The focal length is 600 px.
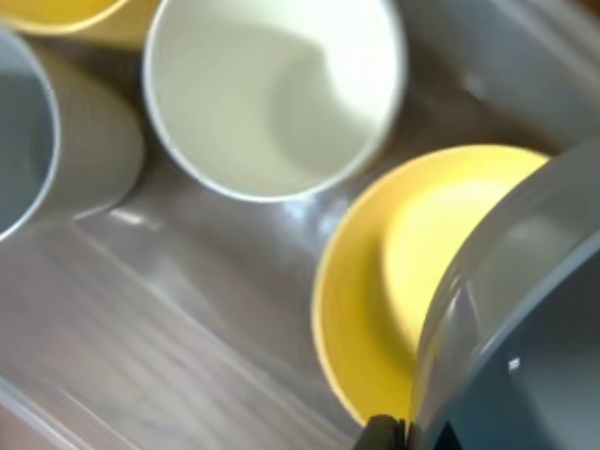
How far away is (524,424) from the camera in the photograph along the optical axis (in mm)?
121

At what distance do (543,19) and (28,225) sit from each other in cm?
20.8

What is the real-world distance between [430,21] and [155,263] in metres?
0.160

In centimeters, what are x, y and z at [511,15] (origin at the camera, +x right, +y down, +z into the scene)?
(9.0, -8.9, 24.6)

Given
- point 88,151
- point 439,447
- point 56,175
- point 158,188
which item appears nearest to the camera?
point 439,447

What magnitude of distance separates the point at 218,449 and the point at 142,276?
3.38 inches

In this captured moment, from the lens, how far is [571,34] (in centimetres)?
24.2

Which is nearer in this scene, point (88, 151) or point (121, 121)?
point (88, 151)

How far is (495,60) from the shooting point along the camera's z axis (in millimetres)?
248

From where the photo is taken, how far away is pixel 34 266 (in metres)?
0.294

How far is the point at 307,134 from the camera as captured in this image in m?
0.265

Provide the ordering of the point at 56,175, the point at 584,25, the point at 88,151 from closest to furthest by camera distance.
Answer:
the point at 56,175
the point at 88,151
the point at 584,25

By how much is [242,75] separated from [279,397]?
5.52 inches

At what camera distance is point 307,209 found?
0.877 ft

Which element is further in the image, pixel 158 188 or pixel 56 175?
pixel 158 188

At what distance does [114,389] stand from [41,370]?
3.5 cm

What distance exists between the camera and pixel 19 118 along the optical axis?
0.914ft

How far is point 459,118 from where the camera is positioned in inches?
9.95

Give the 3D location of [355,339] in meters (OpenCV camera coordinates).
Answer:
(0.022, 0.045, 0.234)

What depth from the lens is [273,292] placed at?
10.74 inches

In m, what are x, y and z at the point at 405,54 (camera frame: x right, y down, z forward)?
(0.046, -0.073, 0.255)

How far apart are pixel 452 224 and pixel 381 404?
0.080 metres

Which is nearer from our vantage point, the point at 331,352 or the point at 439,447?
the point at 439,447
